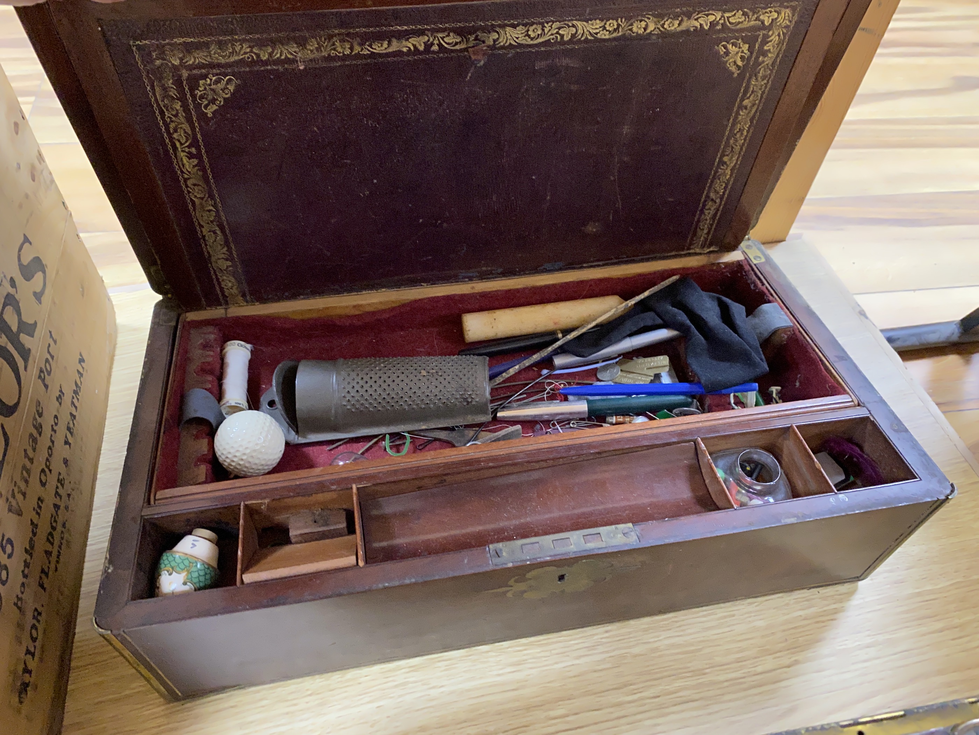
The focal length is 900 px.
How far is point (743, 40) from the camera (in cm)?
52.4
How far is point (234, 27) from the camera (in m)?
0.47
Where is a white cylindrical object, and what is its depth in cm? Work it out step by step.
Pixel: (535, 317)
Edge pixels: (462, 329), (623, 302)
Apparent span = √((623 − 462)² + (329 − 302)²) = 163 px
Actual span ≈ 11.2 cm
Distance from the camera = focal length × actual span ÷ apparent span = 900 × 11.2 ÷ 163 = 61.8 cm
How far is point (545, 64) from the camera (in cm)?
51.2
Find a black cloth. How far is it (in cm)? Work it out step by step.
Pixel: (701, 329)
Edge pixels: (568, 343), (760, 347)
Apparent span = √((760 − 568)² + (347 − 343)²) = 192 px
Actual span ≈ 12.8 cm
Distance from the camera = focal length × actual span ÷ apparent span = 900 × 12.8 ÷ 192 = 60.0 cm
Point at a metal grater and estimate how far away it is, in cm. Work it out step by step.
Pixel: (377, 395)
Edge pixels: (261, 405), (488, 387)
Apparent span = √((488 − 261)² + (405 − 387)²) = 228 px
Actual span ≈ 14.4 cm
Distance from the camera = focal length × actual span ÷ apparent span = 900 × 14.4 ÷ 228 = 56.8 cm
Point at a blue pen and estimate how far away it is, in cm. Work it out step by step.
Pixel: (651, 389)
Edge pixels: (561, 391), (757, 387)
Apparent span = √((757 − 561)² + (391 − 387)²) = 196 px
Actual span ≈ 12.8 cm
Distance from the camera = focal length × actual span ÷ apparent span = 900 × 12.8 ÷ 196 = 58.8 cm
